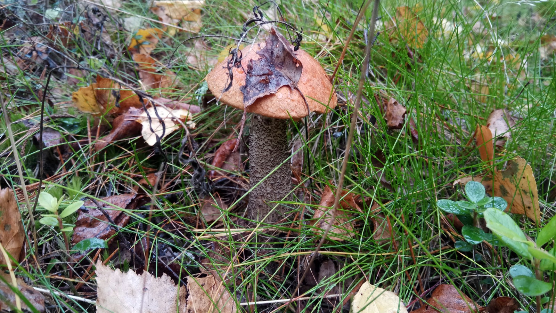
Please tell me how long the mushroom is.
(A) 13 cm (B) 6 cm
A

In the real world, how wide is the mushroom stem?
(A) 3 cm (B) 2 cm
A

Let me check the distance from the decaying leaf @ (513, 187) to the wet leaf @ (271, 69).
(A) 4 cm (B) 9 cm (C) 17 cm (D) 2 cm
C

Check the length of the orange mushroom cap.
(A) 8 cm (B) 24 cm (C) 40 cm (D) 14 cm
A

